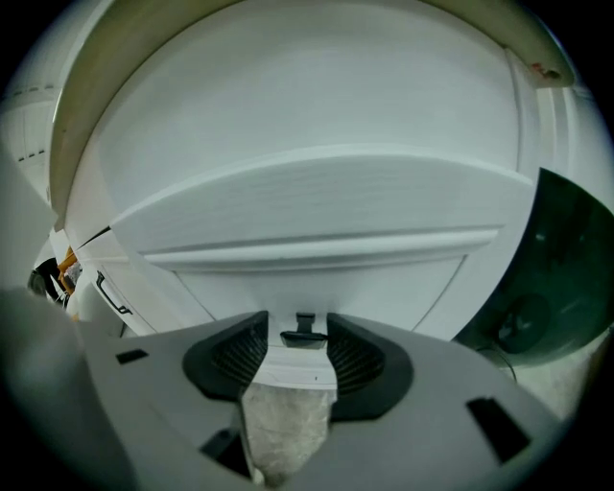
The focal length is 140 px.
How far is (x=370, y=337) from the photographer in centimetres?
6.6

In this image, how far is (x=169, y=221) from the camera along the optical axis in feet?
0.314
